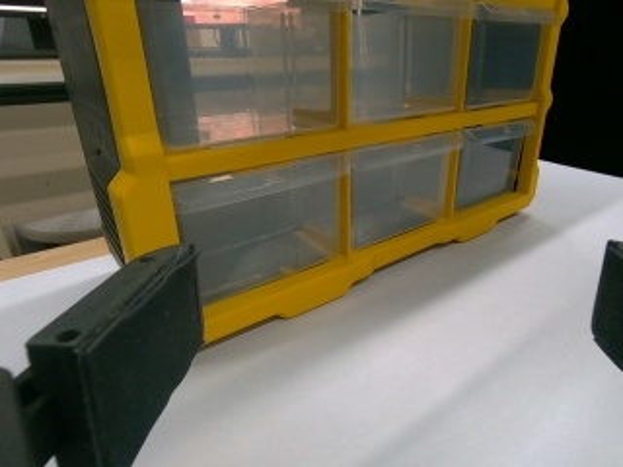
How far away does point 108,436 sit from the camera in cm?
6.5

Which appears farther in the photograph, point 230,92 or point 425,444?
point 230,92

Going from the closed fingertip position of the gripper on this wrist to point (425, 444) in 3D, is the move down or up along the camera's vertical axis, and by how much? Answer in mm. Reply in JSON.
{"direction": "down", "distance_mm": 92}

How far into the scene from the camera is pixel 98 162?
0.856 ft

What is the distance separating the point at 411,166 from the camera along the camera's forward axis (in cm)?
33.4

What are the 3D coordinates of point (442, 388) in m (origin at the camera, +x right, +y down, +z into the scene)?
(0.072, 0.085, 0.225)

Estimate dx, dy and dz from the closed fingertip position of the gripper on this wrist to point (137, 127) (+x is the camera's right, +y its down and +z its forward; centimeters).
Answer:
(-9.9, -5.6, 8.8)

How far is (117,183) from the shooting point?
0.681 feet

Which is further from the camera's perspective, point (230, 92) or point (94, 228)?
point (94, 228)

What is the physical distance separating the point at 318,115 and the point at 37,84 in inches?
35.20

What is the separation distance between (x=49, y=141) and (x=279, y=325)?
1230mm

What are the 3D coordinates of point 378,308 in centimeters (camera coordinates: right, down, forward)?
(4.8, 5.3, 29.6)

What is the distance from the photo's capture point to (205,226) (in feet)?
0.820

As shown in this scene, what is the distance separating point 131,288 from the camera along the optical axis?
77mm

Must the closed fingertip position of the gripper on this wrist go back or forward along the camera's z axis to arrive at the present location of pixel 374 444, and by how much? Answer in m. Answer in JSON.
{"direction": "forward", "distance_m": 0.083}

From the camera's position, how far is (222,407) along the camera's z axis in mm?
222

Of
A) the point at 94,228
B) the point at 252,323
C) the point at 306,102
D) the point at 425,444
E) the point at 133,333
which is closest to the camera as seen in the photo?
the point at 133,333

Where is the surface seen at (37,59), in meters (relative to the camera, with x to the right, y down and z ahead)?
(-0.783, -0.502, 1.288)

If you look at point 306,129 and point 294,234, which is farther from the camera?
point 294,234

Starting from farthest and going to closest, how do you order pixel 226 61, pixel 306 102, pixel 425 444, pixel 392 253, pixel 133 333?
1. pixel 392 253
2. pixel 306 102
3. pixel 226 61
4. pixel 425 444
5. pixel 133 333

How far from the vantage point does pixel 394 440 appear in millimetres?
197

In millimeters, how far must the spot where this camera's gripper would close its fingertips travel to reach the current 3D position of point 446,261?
260

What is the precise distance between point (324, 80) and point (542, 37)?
25.1cm

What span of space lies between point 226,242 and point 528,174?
330 mm

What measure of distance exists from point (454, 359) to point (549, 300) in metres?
0.105

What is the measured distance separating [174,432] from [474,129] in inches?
12.18

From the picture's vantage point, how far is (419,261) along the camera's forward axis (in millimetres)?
355
